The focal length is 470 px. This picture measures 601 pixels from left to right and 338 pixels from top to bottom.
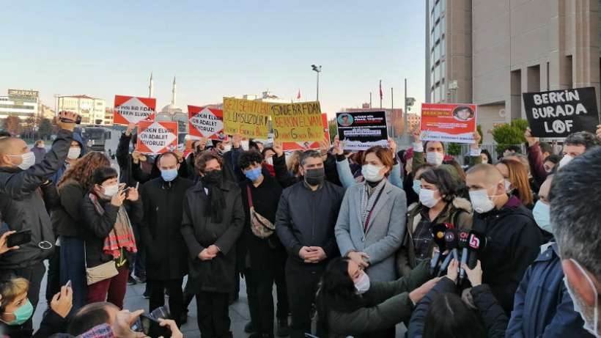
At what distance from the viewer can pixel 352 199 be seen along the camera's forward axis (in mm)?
4801

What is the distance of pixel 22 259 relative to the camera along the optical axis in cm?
416

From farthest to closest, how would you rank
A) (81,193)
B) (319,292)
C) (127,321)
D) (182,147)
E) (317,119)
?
(182,147) → (317,119) → (81,193) → (319,292) → (127,321)

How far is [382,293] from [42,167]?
3.18 m

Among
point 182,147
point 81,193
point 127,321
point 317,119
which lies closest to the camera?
point 127,321

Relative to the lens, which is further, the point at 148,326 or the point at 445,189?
the point at 445,189

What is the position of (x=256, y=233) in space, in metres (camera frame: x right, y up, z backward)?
(-0.51, -0.75, -5.43)

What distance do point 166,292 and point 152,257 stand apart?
2.19 meters

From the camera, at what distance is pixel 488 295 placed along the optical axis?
2656mm

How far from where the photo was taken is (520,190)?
185 inches

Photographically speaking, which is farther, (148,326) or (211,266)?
(211,266)

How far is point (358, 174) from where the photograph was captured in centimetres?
716

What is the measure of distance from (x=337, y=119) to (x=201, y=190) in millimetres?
2901

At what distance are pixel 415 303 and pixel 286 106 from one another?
459cm

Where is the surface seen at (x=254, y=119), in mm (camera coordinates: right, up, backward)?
(-805, 863, -8242)

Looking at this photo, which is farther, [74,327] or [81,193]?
[81,193]

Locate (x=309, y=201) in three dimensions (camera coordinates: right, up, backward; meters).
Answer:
(0.10, -0.35, -5.08)

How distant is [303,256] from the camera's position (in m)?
4.79

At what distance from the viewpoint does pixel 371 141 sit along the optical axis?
23.3 feet

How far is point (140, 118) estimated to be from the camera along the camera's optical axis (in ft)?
28.1

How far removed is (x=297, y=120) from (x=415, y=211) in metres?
3.31

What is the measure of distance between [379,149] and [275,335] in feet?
8.31

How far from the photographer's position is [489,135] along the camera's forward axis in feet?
160
